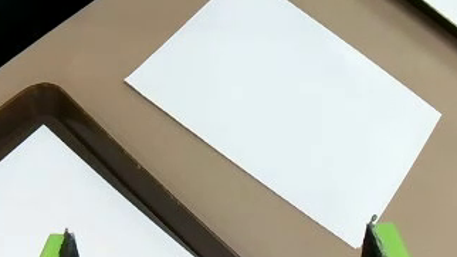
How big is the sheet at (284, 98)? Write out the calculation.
True size ~ 30.1 cm
Edges: (185, 26), (399, 182)
Size in the image = sqrt((399 - 185)**2 + (182 - 26)**2) = 265 px
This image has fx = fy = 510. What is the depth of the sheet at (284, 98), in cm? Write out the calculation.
Depth = focal length * true size / size in the image = 510 * 30.1 / 265 = 57.9 cm
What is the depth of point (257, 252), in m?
0.463
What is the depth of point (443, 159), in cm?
54.9
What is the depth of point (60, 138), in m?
0.491
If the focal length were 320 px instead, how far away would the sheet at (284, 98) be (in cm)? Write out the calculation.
Depth = focal length * true size / size in the image = 320 * 30.1 / 265 = 36.3 cm
